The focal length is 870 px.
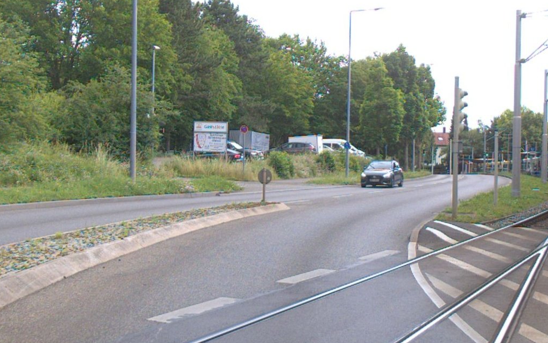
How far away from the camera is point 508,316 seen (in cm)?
884

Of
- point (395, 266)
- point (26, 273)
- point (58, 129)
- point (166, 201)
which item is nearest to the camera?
point (26, 273)

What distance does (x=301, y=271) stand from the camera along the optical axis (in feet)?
38.2

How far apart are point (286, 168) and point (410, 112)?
24.5 m

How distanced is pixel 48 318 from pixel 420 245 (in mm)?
9412

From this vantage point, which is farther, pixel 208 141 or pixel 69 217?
pixel 208 141

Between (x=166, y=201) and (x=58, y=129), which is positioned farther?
(x=58, y=129)

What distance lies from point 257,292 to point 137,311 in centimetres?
188

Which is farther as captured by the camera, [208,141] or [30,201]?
[208,141]

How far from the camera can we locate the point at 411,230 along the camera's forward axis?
63.8 feet

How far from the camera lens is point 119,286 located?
9742 millimetres

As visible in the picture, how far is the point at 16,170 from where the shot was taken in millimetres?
29442

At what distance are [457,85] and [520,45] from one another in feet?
44.6

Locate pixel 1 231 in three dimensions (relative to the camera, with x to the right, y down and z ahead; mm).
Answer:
(-4986, 1034, 15908)

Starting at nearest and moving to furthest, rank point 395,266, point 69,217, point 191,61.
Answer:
1. point 395,266
2. point 69,217
3. point 191,61

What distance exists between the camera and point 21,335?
7068 mm

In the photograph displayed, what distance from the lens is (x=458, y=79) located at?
2218cm

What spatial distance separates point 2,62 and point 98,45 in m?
31.9

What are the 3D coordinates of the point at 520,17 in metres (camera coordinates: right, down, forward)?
(9.76, -5.80, 34.39)

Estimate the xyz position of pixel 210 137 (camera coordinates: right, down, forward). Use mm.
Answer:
(-3732, -1874, 50974)

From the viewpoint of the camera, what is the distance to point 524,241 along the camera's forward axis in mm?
17254

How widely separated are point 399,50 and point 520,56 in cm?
4290

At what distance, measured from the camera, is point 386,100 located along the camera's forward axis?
202 feet
